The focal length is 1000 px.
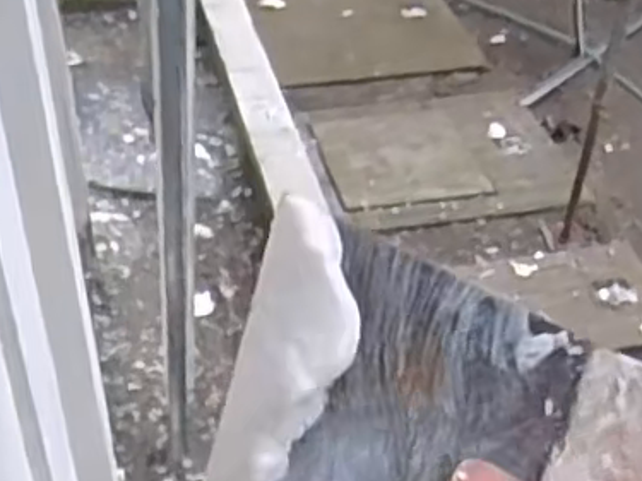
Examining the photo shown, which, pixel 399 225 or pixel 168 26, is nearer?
pixel 168 26

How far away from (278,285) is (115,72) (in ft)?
7.904

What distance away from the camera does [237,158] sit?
230.8 centimetres

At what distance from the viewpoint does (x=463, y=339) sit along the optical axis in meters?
0.212

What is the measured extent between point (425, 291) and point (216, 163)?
2127mm

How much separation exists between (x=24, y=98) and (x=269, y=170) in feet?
4.035

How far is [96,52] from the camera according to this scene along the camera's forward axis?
101.94 inches

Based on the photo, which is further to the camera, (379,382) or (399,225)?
(399,225)

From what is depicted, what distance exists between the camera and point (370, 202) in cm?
289.5

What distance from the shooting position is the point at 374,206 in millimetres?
2899

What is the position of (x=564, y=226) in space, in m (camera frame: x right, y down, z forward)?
(0.691, -0.039, 2.809)

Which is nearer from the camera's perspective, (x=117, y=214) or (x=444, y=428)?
(x=444, y=428)

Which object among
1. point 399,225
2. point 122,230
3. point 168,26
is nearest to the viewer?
point 168,26

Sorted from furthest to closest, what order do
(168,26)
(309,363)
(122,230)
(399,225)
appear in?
(399,225)
(122,230)
(168,26)
(309,363)

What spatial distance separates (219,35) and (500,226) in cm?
97.0

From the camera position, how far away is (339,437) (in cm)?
21.1

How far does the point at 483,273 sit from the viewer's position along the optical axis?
2.721 meters

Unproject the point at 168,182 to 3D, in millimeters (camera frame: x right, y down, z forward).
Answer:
(-229, -88, 1525)

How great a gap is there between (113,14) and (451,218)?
1.102 metres

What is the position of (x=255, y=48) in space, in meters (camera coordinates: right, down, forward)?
(-0.160, -0.475, 2.489)

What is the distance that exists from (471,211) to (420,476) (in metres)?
2.718

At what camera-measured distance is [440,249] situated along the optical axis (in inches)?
111.90

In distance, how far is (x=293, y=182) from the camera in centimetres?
213.8
